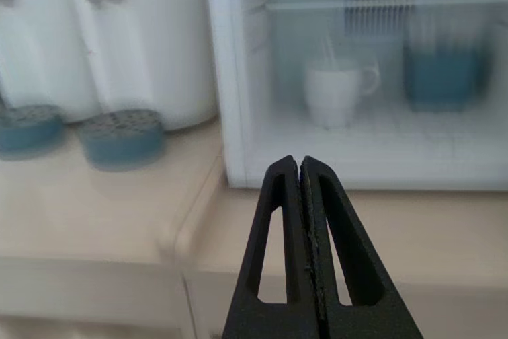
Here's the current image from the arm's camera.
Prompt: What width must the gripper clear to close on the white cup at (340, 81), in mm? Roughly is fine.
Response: 89 mm.

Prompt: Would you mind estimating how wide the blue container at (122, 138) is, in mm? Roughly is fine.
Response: 111 mm.

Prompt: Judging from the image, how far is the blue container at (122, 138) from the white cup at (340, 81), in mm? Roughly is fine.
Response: 302 mm.

